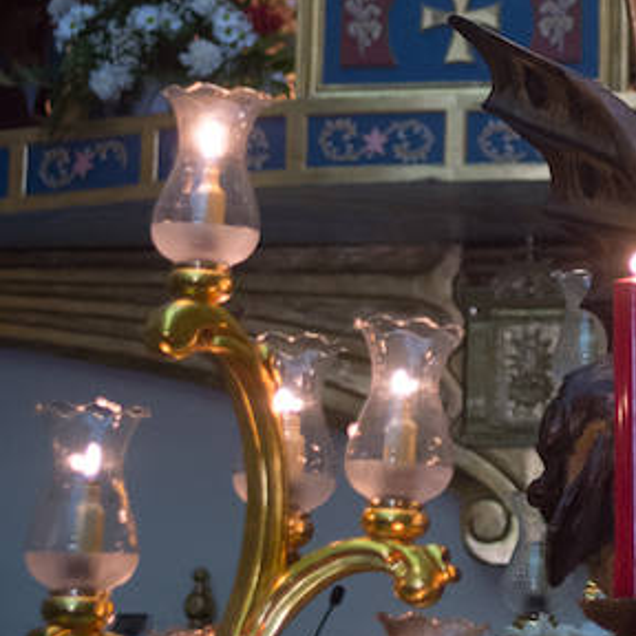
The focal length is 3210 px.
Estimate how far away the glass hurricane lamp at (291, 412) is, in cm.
395.2
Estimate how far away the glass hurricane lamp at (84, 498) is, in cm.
344.3
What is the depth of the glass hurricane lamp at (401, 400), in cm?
359.2
